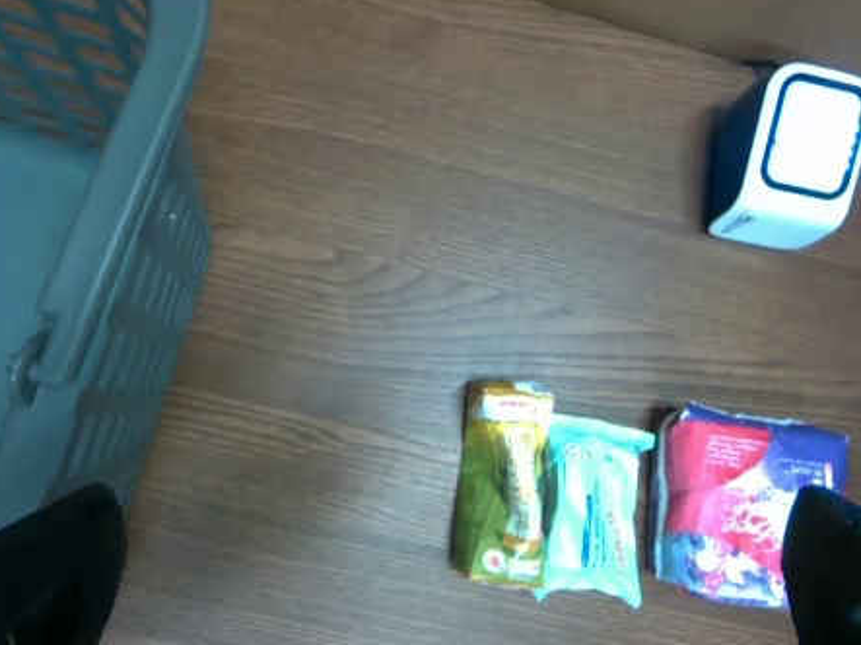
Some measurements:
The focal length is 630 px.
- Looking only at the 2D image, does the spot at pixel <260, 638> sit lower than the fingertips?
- yes
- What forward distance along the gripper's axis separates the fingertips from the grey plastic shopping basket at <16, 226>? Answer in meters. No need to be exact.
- 0.33 m
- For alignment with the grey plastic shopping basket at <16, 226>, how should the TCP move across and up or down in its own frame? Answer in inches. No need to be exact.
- 11 in to the left, 3 in down
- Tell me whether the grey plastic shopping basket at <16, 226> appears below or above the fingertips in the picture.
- above
